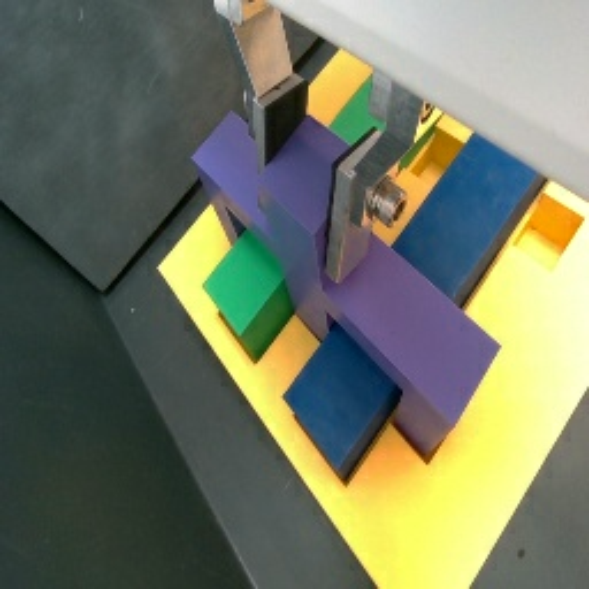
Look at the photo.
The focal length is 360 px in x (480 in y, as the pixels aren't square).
**Question:** depth check: the surface at (371, 300) vs the surface at (403, 424), which is farther
**Answer:** the surface at (403, 424)

**Question:** Measure the surface at (240, 408) to the surface at (403, 424), straight line. Round it.
**Answer:** 12 cm

**Question:** Estimate the camera's range to the surface at (240, 408). Round it.
**Answer:** 26 cm

**Question:** If I'm looking through this camera, how far away is the surface at (251, 180)? Round it.
**Answer:** 19 cm

**Question:** From this vantage point, how far off is the surface at (318, 456)? Round it.
**Answer:** 19 cm

**Question:** Does the surface at (83, 505) lie beyond 30 cm of the camera? Write 1 for yes and 0 for no.
**Answer:** 0

